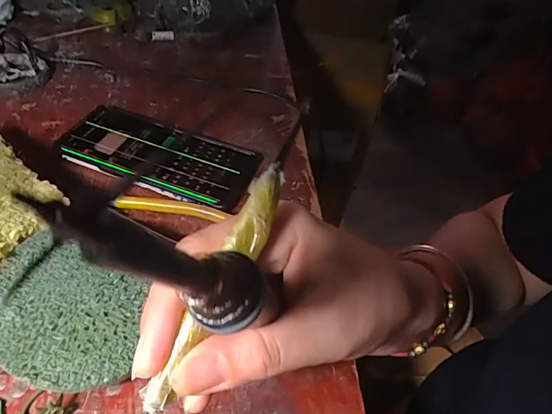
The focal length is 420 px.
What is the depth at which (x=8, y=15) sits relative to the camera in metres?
0.50

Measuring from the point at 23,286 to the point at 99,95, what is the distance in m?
0.26

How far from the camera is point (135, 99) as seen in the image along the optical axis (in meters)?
0.43

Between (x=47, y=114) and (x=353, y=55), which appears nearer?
(x=47, y=114)

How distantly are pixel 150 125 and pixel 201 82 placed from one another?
4.09 inches

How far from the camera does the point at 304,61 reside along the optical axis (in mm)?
816

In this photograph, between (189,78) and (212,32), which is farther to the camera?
(212,32)

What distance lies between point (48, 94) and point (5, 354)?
29.7cm

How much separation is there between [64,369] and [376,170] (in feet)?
4.59

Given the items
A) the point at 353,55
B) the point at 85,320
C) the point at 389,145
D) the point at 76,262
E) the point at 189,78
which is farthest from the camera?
the point at 389,145

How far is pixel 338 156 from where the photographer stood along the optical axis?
92.5 centimetres

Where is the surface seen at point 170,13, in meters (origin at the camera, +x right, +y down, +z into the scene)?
(-0.139, -0.255, 0.543)

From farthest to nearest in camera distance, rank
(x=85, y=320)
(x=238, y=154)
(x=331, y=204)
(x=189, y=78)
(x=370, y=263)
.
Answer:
(x=331, y=204)
(x=189, y=78)
(x=238, y=154)
(x=85, y=320)
(x=370, y=263)

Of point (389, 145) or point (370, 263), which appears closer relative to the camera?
point (370, 263)

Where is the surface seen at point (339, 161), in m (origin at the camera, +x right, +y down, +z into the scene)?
(0.141, -0.101, 0.940)

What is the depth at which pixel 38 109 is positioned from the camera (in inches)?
15.59

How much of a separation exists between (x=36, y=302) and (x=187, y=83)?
30.6 centimetres

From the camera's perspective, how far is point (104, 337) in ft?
0.74

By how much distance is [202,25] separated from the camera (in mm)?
541

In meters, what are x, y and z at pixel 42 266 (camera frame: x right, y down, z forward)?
(-0.142, 0.036, 0.247)

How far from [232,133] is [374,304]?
0.921 ft

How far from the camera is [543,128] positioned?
1.58m

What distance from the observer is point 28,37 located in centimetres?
49.6
